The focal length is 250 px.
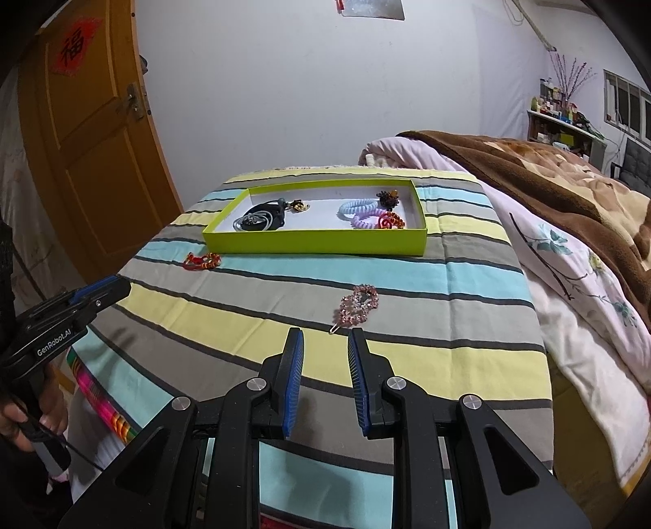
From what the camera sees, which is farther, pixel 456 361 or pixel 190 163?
pixel 190 163

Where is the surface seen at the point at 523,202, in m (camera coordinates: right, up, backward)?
(0.466, 0.165, -0.431)

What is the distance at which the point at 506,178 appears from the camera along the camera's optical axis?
497 mm

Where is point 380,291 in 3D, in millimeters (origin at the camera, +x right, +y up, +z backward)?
(53, -17, -232)

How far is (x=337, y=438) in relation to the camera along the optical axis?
0.449 feet

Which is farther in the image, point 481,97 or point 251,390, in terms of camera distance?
point 481,97

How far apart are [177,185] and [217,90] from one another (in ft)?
1.968

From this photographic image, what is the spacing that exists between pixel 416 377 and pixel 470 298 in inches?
3.83

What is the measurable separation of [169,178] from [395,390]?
1199 mm

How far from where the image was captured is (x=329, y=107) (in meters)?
1.154

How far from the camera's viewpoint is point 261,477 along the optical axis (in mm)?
117

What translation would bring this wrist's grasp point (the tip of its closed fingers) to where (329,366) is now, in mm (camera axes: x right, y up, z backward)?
(4, -34, -52)

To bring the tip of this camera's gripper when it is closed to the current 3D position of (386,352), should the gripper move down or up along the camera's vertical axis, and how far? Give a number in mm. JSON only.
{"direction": "down", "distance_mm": 25}

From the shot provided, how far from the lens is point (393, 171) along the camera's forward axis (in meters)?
0.461

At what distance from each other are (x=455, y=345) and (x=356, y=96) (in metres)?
1.420

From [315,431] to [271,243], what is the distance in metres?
0.210

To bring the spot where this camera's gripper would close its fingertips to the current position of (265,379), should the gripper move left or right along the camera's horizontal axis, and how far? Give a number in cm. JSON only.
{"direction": "left", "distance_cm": 2.1}

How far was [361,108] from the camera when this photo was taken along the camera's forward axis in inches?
46.61

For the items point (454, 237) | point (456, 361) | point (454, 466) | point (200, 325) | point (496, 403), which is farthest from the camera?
point (454, 237)

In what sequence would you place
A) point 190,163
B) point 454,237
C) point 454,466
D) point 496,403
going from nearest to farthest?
point 454,466
point 496,403
point 454,237
point 190,163

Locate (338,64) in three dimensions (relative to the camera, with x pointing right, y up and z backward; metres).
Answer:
(0.081, 1.119, -0.998)

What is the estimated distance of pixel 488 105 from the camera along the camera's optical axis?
1.240m

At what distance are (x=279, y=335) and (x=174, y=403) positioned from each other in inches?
5.82

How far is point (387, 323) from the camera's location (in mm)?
204

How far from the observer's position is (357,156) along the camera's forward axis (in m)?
1.368

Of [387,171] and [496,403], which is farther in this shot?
[387,171]

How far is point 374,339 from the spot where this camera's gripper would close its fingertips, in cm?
7.8
